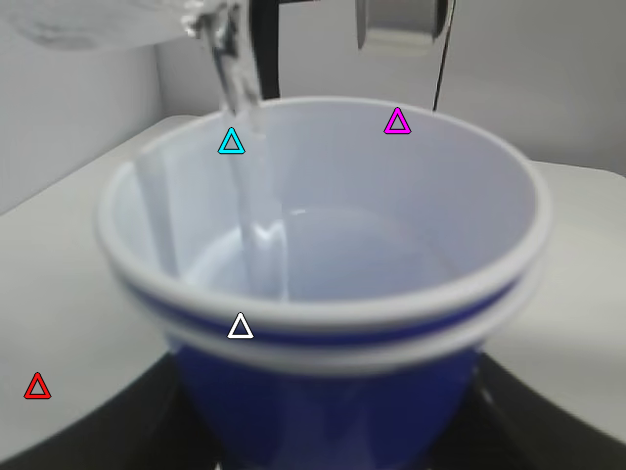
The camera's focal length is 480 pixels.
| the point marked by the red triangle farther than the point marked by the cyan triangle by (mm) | 174 |
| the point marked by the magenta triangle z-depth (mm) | 113 |
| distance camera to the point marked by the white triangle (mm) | 65 |
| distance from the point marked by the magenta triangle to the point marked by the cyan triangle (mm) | 39 |
